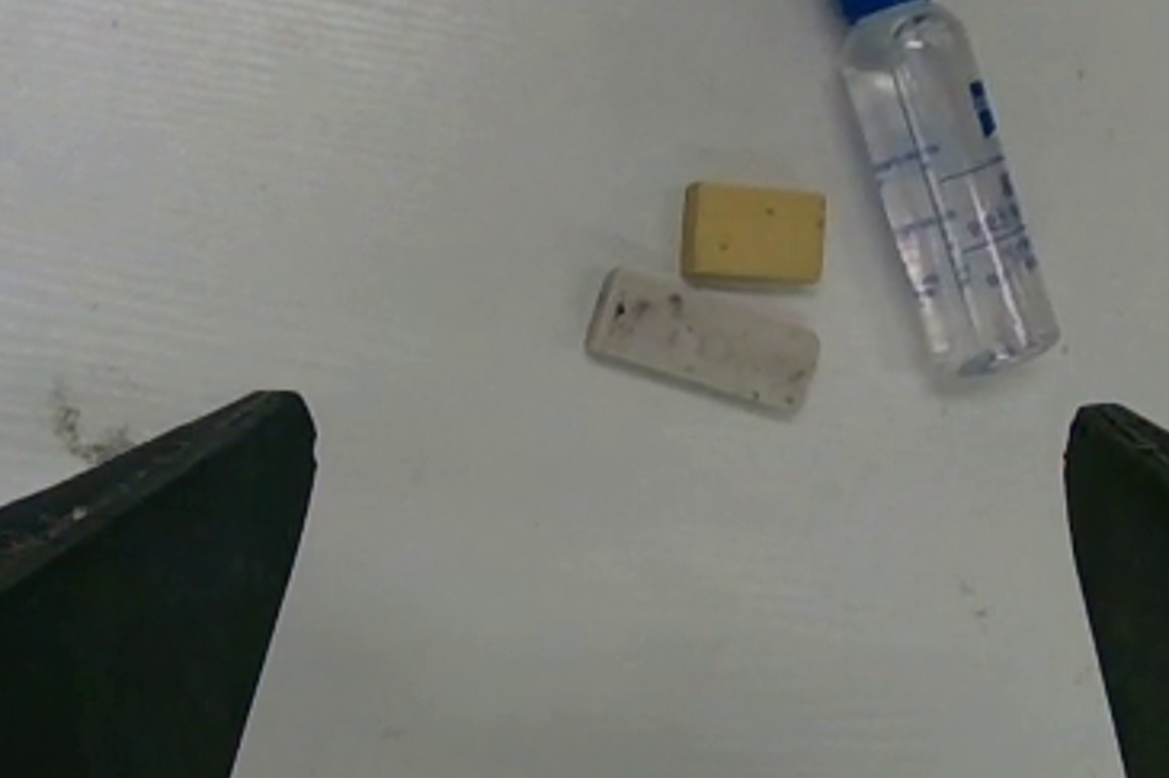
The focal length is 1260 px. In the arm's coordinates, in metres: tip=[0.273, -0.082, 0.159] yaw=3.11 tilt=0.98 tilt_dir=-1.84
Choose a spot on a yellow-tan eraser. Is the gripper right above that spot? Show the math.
Yellow-tan eraser: at (744, 232)
Spot straight below the gripper: (489, 385)
Gap right in the image ≈ 0.057 m
Gap up in the image ≈ 0.036 m
Image right, in the arm's axes = (cos(yaw), sin(yaw)) = (cos(3.11), sin(3.11)) = (-1.000, 0.032)
Image up, in the arm's axes = (-sin(yaw), cos(yaw)) = (-0.032, -1.000)
Move = gap right × image right + gap up × image up = 0.057 × (-1.000, 0.032) + 0.036 × (-0.032, -1.000) = (-0.058, -0.034) m
Goal = tip + move = (0.273, -0.082) + (-0.058, -0.034) = (0.215, -0.116) m
Length of the move = √((-0.058)² + (-0.034)²) = 0.067 m
Lined up (within 0.02 m)? 0.067 ≥ 0.02, so no
